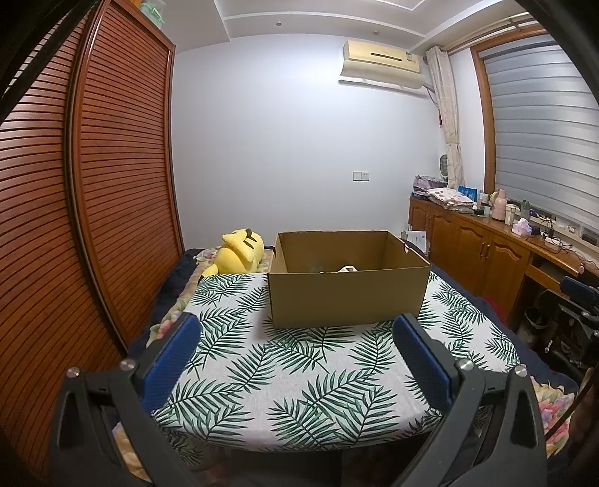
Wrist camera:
Question: Is a leaf-print cloth in the frame?
Answer: yes

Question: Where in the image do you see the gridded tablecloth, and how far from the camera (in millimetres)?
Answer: I can't answer that: there isn't a gridded tablecloth in the photo.

Question: Do you see a yellow plush toy anywhere?
Answer: yes

Question: Where in the image can you see the brown cardboard box?
Answer: 346,295

